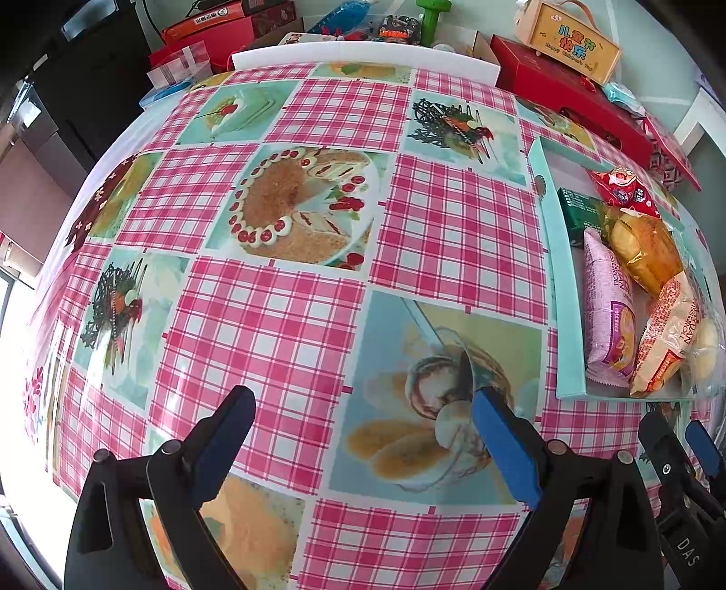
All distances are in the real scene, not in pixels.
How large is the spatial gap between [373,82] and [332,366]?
0.298 m

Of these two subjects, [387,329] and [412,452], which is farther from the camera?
[387,329]

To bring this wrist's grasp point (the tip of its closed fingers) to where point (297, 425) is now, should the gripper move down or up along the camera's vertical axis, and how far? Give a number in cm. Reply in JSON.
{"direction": "down", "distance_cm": 2.6}

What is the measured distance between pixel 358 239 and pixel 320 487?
14.8cm

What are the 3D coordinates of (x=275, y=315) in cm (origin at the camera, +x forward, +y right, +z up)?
(15.8, -5.1, -0.2)

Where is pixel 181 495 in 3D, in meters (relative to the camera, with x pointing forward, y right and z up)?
(0.046, -0.044, -0.045)

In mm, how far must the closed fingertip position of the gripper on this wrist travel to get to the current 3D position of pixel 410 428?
38

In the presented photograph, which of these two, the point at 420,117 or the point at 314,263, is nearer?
the point at 314,263

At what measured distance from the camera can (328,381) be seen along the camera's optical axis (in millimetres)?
146

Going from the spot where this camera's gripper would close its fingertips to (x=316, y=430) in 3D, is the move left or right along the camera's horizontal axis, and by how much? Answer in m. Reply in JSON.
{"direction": "left", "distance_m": 0.024}

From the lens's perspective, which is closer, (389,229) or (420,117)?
(389,229)

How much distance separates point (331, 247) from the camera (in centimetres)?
17.2

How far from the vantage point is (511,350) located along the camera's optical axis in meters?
0.151

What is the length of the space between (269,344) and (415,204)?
0.441 ft

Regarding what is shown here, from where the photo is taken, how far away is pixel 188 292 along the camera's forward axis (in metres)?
0.164

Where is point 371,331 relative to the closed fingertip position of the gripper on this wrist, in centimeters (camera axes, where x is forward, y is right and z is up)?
(2.4, 0.5, 2.4)

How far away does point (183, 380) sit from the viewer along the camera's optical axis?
14.5 cm

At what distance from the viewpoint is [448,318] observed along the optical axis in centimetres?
15.7

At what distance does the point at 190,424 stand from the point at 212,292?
0.085 m

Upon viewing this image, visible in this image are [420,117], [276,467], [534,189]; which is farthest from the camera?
[420,117]

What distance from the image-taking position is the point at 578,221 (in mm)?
151

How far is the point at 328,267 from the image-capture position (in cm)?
16.7

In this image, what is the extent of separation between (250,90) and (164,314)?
27.6 cm

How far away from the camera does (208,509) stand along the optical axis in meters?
0.119

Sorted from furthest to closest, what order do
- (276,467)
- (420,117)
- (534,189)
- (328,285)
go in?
(420,117)
(534,189)
(328,285)
(276,467)

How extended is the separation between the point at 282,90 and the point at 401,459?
0.361 m

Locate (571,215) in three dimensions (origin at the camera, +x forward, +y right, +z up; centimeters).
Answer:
(15.4, 15.5, 7.1)
